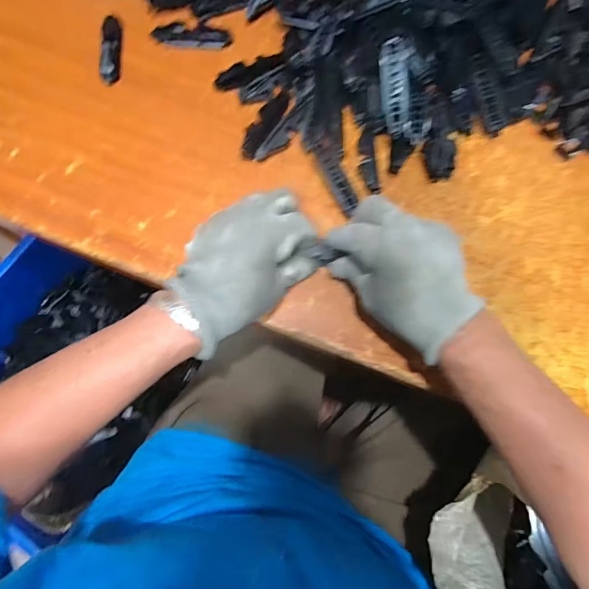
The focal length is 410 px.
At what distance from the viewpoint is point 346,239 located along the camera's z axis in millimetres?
318

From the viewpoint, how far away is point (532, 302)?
37.4cm

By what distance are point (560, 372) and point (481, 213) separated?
6.22 inches

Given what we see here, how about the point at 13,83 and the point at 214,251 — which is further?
the point at 13,83

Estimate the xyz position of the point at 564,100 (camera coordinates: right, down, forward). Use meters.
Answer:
(0.267, -0.191, 0.410)

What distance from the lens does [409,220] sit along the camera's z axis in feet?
0.989

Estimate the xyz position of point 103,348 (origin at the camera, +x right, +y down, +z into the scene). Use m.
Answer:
(-0.137, 0.039, 0.291)

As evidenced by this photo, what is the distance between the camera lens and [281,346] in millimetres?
447

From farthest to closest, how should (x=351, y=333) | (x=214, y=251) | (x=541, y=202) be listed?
(x=541, y=202), (x=351, y=333), (x=214, y=251)

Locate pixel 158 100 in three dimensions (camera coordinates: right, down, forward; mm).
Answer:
(-140, -199, 418)

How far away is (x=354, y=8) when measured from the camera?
15.75 inches

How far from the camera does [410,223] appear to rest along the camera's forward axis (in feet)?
0.978

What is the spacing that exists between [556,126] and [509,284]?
0.583 ft

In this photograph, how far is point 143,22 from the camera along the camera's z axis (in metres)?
0.430

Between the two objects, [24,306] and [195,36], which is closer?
[195,36]

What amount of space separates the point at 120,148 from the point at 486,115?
0.360m

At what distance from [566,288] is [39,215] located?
487 millimetres

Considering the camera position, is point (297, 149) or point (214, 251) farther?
point (297, 149)

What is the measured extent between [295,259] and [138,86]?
0.844ft

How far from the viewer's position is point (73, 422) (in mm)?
277

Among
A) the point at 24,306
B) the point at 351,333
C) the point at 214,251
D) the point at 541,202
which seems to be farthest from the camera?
the point at 24,306

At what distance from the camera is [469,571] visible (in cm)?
35.2

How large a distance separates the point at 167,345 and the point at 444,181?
29.9cm
